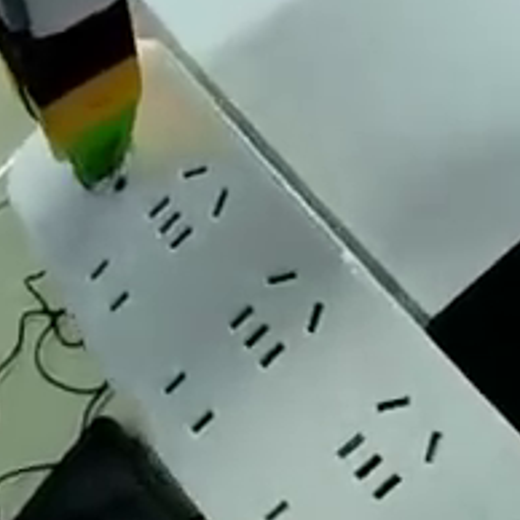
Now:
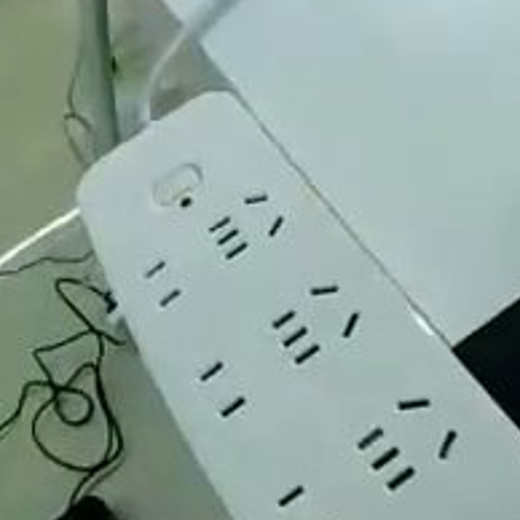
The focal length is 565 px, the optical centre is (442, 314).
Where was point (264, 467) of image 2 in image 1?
[243, 482]
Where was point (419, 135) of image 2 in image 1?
[377, 58]
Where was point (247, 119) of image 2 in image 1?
[180, 69]
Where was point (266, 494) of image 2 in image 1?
[251, 510]
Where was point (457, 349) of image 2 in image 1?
[432, 327]
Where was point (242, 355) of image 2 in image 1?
[203, 361]
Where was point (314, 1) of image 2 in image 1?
out of view
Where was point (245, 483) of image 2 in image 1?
[227, 499]
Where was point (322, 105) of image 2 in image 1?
[264, 34]
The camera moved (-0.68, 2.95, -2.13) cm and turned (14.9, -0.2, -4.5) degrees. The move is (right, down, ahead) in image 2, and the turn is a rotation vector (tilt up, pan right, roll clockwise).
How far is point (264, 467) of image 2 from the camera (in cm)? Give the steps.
In image 1: (243, 482)
Lens distortion: too large to triangulate
Depth: about 13.3 cm
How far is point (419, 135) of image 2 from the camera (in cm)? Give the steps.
In image 1: (377, 58)
Lens distortion: too large to triangulate
Depth: about 20.6 cm
